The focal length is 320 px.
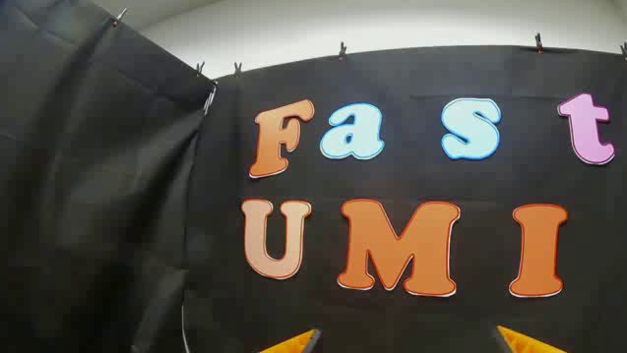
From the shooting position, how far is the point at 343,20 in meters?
1.877

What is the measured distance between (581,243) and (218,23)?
118.19 inches

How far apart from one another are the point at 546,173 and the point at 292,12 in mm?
2113

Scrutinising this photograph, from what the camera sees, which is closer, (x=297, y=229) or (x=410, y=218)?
(x=410, y=218)

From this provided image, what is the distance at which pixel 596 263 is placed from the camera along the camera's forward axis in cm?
58.3

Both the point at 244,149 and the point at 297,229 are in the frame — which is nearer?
the point at 297,229

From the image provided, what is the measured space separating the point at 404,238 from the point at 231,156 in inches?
32.72

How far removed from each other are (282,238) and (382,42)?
1.013 metres

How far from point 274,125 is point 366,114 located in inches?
15.85

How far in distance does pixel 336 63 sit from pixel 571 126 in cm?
94.0

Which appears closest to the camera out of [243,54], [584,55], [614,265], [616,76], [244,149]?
[614,265]

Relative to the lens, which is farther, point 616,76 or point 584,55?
point 584,55

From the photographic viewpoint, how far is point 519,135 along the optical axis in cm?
81.9

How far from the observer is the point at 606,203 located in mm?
617

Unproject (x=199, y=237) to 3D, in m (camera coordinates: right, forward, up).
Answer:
(-0.490, 1.273, -0.271)

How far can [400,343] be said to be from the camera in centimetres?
79.3

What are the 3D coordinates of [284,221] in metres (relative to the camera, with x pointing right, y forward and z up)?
(-0.105, 1.130, -0.178)

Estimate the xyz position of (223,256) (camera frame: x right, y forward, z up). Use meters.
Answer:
(-0.372, 1.221, -0.345)

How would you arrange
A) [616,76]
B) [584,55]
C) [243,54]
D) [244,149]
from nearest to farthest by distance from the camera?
[616,76]
[584,55]
[244,149]
[243,54]

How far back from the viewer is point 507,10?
4.874ft

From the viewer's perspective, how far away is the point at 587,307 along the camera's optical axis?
556mm

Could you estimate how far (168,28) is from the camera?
9.513 ft

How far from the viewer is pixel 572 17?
51.35 inches
